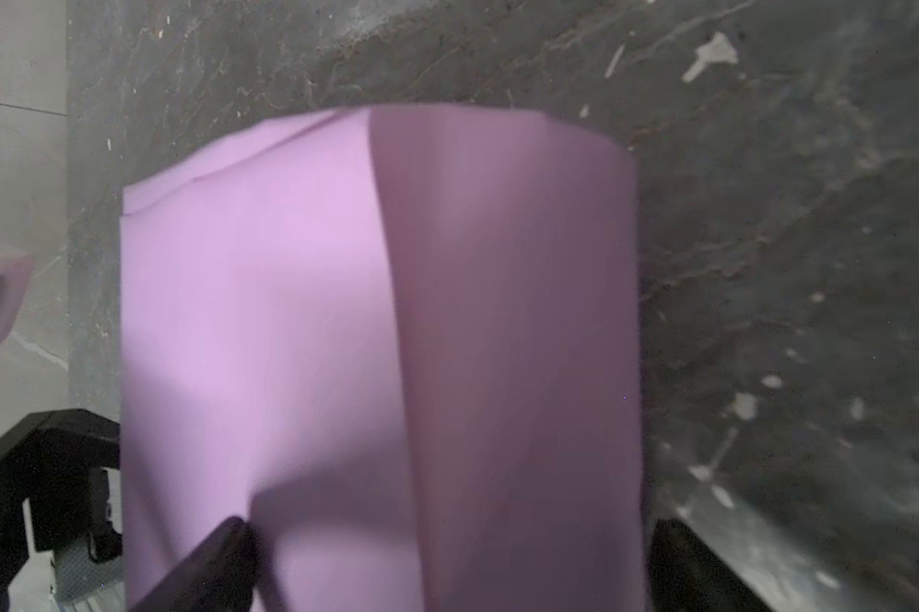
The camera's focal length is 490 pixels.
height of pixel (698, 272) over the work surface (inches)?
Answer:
0.0 inches
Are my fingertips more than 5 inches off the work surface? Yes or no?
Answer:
no
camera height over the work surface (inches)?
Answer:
4.8 inches
